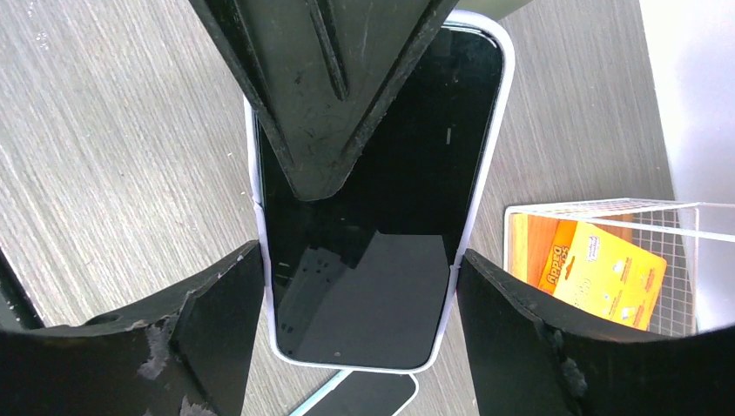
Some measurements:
What's the z-distance of the surface at column 701, row 303 from the camera?
a. 9.0 in b. 20.7 in c. 13.6 in d. 31.5 in
b
Please compute the straight-line distance between the surface at column 57, row 232 and the surface at column 260, row 136.
a. 7.5 in b. 3.8 in c. 5.3 in d. 10.5 in
d
Find the depth of the surface at column 148, row 285.
a. 20.0 in b. 7.4 in c. 33.1 in d. 12.2 in
d
What's the camera depth reading for the surface at column 463, row 38?
a. 7.3 in b. 4.2 in
b
Tell me: the surface at column 57, row 232 or the surface at column 260, row 136, which is nearer the camera?
a. the surface at column 57, row 232 b. the surface at column 260, row 136
b
Seen from the camera, which is farther off, the surface at column 313, row 155 or the surface at column 638, row 161?
a. the surface at column 313, row 155 b. the surface at column 638, row 161
b
Give me the direct distance from the surface at column 701, row 303 to the surface at column 313, row 155.
a. 16.2 in b. 6.3 in c. 10.1 in d. 26.0 in
d
How far are the surface at column 148, row 285 and the surface at column 638, row 161 from each other?
a. 22.8 in b. 80.2 in c. 42.8 in d. 12.1 in
a
